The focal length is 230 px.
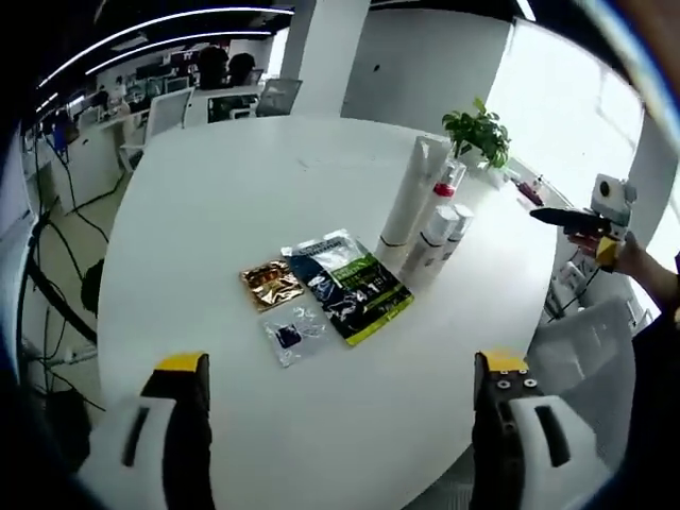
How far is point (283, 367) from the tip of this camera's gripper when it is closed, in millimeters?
113

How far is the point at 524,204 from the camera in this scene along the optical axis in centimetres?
88.1

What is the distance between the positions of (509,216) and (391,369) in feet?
2.461

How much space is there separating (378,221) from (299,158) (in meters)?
0.291

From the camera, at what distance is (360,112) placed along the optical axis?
3049 millimetres

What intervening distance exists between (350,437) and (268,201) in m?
0.375

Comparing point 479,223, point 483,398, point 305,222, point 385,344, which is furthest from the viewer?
point 479,223

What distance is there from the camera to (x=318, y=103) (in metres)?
2.413

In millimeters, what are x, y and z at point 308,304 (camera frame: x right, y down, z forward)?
(-42, 58, 258)

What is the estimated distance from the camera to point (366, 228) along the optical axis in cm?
38.0

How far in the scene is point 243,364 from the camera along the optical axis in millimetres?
190

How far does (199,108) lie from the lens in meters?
1.403

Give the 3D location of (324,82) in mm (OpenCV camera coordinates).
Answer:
(-248, -2181, 2211)

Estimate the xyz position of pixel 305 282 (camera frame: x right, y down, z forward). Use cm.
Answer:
(-4.8, 3.4, 27.5)

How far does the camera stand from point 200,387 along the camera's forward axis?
69mm

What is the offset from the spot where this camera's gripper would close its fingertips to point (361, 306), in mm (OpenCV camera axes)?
(24, 12, 141)

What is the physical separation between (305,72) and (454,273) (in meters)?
2.838

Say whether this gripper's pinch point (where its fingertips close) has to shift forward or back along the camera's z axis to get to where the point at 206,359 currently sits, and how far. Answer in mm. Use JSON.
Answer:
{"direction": "back", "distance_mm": 30}

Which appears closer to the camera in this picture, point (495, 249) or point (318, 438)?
point (318, 438)

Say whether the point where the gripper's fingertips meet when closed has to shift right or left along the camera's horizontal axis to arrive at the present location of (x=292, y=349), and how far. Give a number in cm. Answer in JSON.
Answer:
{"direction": "left", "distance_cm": 5.1}

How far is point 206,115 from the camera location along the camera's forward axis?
1.513 metres

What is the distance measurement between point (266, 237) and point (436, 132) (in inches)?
111.55

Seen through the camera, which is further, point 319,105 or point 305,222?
point 319,105

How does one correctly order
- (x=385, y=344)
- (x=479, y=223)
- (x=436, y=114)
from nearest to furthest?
(x=385, y=344), (x=479, y=223), (x=436, y=114)

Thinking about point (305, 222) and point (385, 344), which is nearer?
point (385, 344)

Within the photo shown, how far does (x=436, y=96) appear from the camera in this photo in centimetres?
210.3

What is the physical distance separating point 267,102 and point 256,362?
232.1 cm
